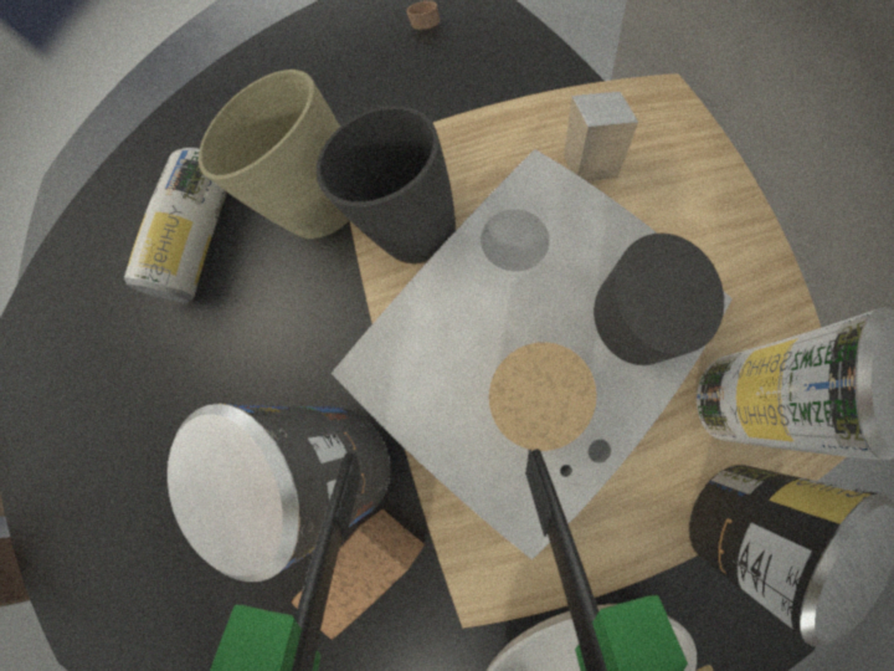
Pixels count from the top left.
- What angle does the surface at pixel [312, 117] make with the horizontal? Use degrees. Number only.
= 89
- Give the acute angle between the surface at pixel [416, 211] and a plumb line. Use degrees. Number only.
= 2
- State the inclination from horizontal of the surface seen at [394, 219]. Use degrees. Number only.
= 89
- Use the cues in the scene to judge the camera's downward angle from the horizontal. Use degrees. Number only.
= 75
